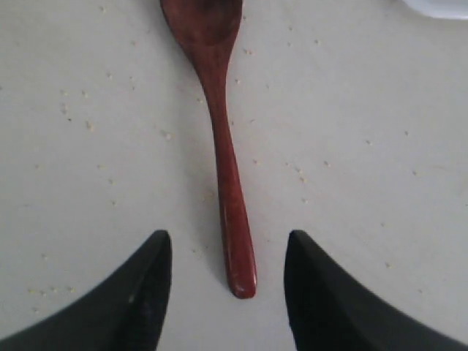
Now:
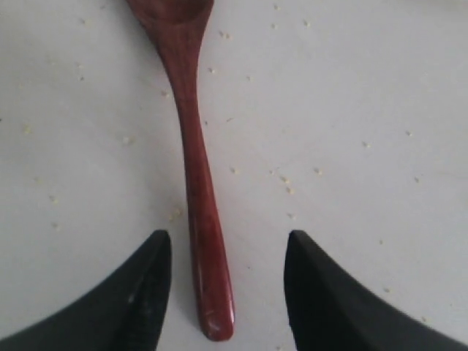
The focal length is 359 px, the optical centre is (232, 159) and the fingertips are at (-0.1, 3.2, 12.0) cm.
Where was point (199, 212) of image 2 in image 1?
[227, 195]
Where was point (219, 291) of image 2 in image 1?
[243, 258]
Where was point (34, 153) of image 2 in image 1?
[96, 146]
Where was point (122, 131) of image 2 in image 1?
[165, 129]
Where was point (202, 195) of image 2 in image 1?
[230, 182]
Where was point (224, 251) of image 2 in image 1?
[247, 226]
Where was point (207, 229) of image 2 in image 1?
[234, 209]
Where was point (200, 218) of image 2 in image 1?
[228, 199]
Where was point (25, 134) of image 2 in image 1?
[89, 131]
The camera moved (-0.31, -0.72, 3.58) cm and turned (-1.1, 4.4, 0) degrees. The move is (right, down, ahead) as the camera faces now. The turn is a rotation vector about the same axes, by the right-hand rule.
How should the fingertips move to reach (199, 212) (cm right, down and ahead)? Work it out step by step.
Match in image 1: (227, 195)
Lens distortion: small
Without the rotation = (227, 195) rotated by (1.1, -4.4, 0) degrees = (199, 188)
Disparity in y = 188 - 212 = -24 px
Pixels from centre = 188 - 159 = 29 px
Depth = (focal length * move down - pixels from centre * move ahead) / disparity = (359 * (-0.72) - 29 * 3.58) / (-24) = (-258.48 - 103.82) / (-24) = -362.3 / (-24) = 15.1 cm
Right of the camera = (x - centre x) * depth / focal length = (199 - 232) * 15.1 / 359 = -1.4 cm
Down from the camera = (y - centre y) * depth / focal length = (212 - 159) * 15.1 / 359 = 2.2 cm
From the fingertips = (right, down, depth) - fingertips = (-1.4, 2.2, 15.1) - (-0.1, 3.2, 12.0) = (-1.3, -1.0, 3.1) cm
Would closing now pinch that exact spot? no
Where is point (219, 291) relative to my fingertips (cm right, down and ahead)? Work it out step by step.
Match in image 1: (243, 258)
Lens distortion: small
Without the rotation = (243, 258) rotated by (1.1, -4.4, 0) degrees = (215, 251)
Disparity in y = 251 - 291 = -40 px
Pixels from centre = 251 - 159 = 92 px
Depth = (focal length * move down - pixels from centre * move ahead) / disparity = (359 * (-0.72) - 92 * 3.58) / (-40) = (-258.48 - 329.36) / (-40) = -587.84 / (-40) = 14.7 cm
Right of the camera = (x - centre x) * depth / focal length = (219 - 232) * 14.7 / 359 = -0.5 cm
Down from the camera = (y - centre y) * depth / focal length = (291 - 159) * 14.7 / 359 = 5.4 cm
From the fingertips = (right, down, depth) - fingertips = (-0.5, 5.4, 14.7) - (-0.1, 3.2, 12.0) = (-0.4, 2.2, 2.7) cm
Would closing now pinch that exact spot? no
